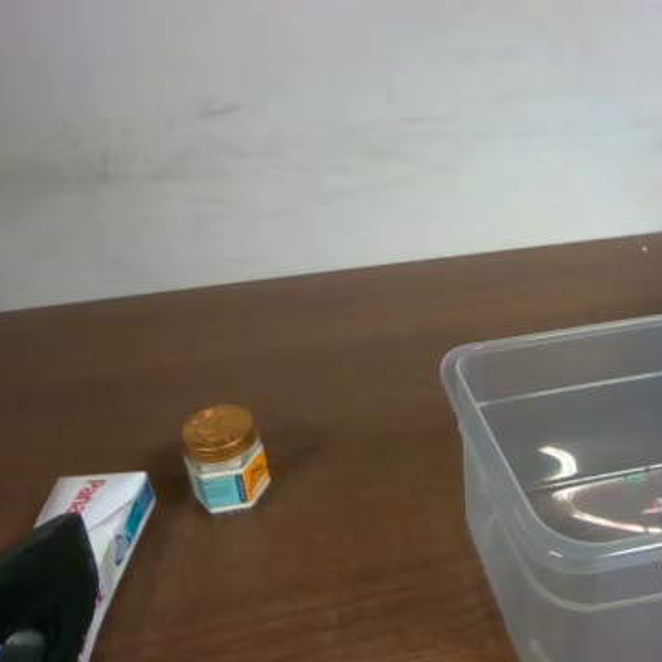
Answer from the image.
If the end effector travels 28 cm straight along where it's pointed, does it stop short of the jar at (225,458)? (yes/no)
No.
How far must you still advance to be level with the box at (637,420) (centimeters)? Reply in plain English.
In the pointing direction, the distance still to close between the jaws and the box at (637,420) is 19.9 cm.
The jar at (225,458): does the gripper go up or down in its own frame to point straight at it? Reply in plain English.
In the gripper's frame, the vertical direction toward the jar at (225,458) is down.
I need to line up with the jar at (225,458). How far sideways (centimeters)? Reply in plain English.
I need to move sideways to line up with the jar at (225,458), and the move is 8.7 cm left.
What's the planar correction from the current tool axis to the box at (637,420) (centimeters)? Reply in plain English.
The alignment correction needed for the box at (637,420) in the gripper frame is 13.5 cm right and 11.3 cm down.
